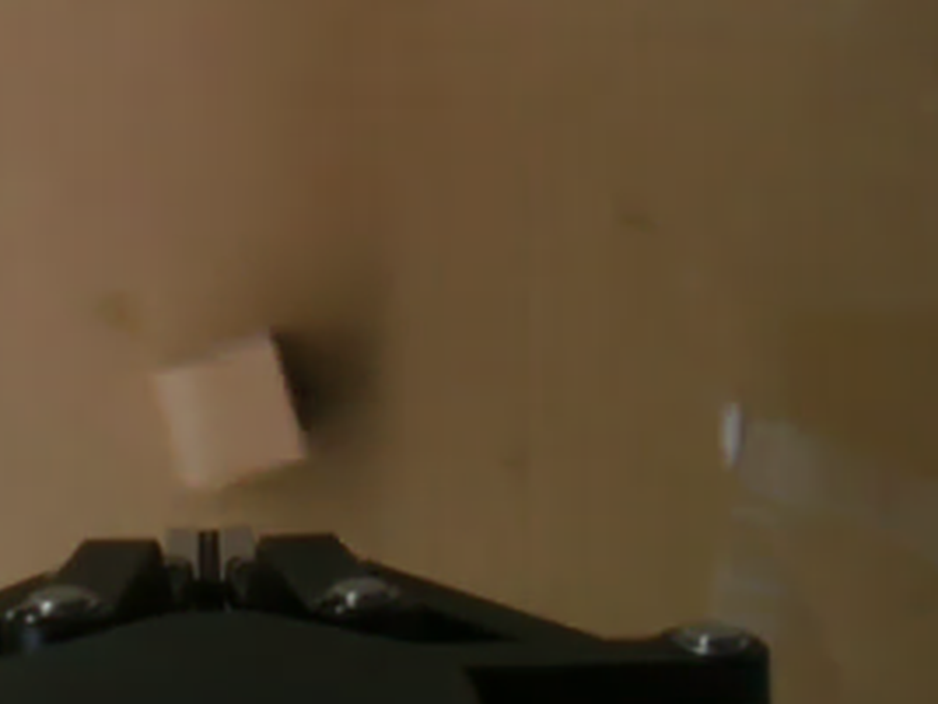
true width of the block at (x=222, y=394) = 0.030 meters
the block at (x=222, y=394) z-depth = 0.371 meters
